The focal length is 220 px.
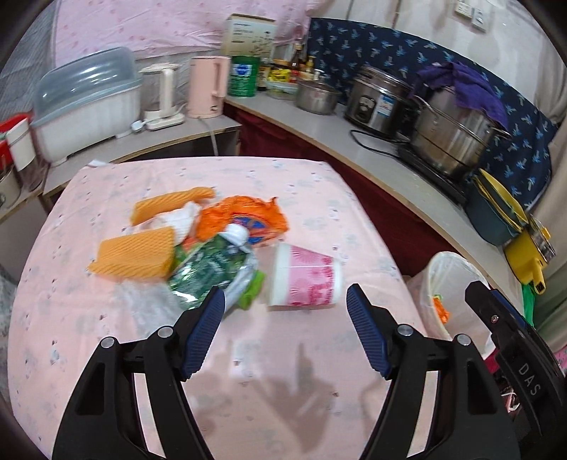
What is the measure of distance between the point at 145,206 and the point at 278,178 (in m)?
0.270

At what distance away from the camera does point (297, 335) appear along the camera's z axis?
229mm

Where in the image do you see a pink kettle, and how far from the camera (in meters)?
[207, 86], 0.610 meters

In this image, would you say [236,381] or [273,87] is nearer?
[236,381]

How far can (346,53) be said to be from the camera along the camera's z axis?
82.9 centimetres

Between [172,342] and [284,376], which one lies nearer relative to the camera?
[172,342]

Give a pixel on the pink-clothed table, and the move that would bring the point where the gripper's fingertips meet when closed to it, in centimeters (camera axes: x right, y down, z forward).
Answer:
(248,340), offset (-3.9, 8.7, 8.5)

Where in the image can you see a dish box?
(89, 102)

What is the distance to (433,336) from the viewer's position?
249 millimetres

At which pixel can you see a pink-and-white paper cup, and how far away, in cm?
[305, 278], 24.2 cm

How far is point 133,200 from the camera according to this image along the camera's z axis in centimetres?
32.4

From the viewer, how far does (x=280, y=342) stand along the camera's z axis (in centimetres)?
22.1

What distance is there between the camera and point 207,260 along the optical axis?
0.233 m

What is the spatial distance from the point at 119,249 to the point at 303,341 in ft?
0.841

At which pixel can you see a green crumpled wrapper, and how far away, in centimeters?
(209, 269), 22.9 centimeters

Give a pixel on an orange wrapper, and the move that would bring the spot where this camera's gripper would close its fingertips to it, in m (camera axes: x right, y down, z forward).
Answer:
(245, 215), offset (-0.060, -0.056, 0.200)

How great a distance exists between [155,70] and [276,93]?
1.722 ft

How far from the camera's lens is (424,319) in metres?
0.270

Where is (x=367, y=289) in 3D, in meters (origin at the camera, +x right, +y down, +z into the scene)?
(0.119, 0.087, 0.289)

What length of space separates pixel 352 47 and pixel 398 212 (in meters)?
0.910

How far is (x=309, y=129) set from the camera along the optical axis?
0.607 metres

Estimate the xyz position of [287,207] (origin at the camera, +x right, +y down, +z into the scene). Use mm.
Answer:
(5, -39, 380)

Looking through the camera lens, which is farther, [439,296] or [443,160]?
[443,160]
